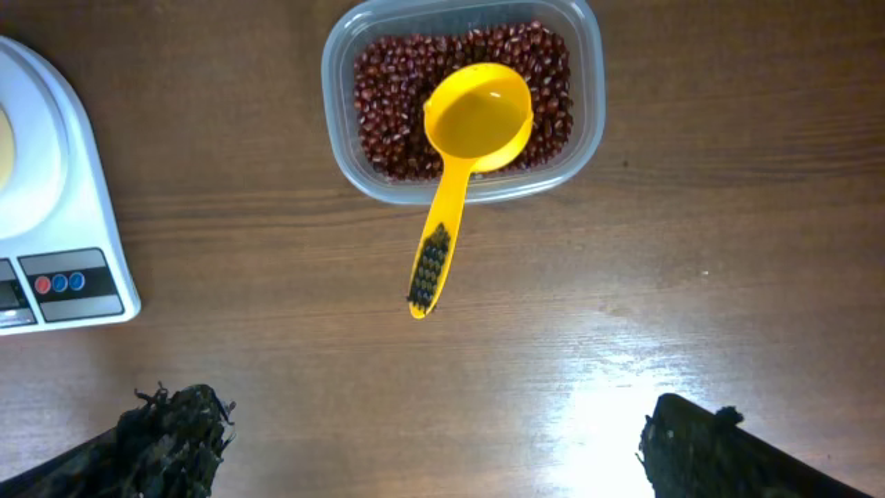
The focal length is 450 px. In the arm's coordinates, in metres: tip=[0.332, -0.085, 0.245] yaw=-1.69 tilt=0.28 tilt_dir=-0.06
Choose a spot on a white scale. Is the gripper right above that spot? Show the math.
White scale: at (65, 278)
Where the gripper would land: (444, 269)
Gap right in the picture ≈ -0.294 m
Gap up in the picture ≈ -0.027 m
Picture right, in the arm's axes = (cos(yaw), sin(yaw)) = (cos(-1.69), sin(-1.69)) = (-0.119, -0.993)
Picture up, in the arm's axes = (-sin(yaw), cos(yaw)) = (0.993, -0.119)
Move = gap right · picture right + gap up · picture up = -0.294 · (-0.119, -0.993) + (-0.027) · (0.993, -0.119) = (0.008, 0.295) m
New position = tip + move = (0.332, -0.085) + (0.008, 0.295) = (0.340, 0.210) m
Length of the move = √(0.008² + 0.295²) = 0.295 m
Lined up (within 0.02 m)? 0.295 ≥ 0.02, so no
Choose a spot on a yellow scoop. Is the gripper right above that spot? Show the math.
Yellow scoop: at (477, 108)
Where the gripper would land: (444, 269)
Gap right in the picture ≈ 0.019 m
Gap up in the picture ≈ 0.094 m
Picture right, in the arm's axes = (cos(yaw), sin(yaw)) = (cos(-1.69), sin(-1.69)) = (-0.119, -0.993)
Picture up, in the arm's axes = (-sin(yaw), cos(yaw)) = (0.993, -0.119)
Move = gap right · picture right + gap up · picture up = 0.019 · (-0.119, -0.993) + 0.094 · (0.993, -0.119) = (0.091, -0.030) m
New position = tip + move = (0.332, -0.085) + (0.091, -0.030) = (0.423, -0.115) m
Length of the move = √(0.091² + (-0.030)²) = 0.096 m
Lined up (within 0.02 m)? 0.096 ≥ 0.02, so no
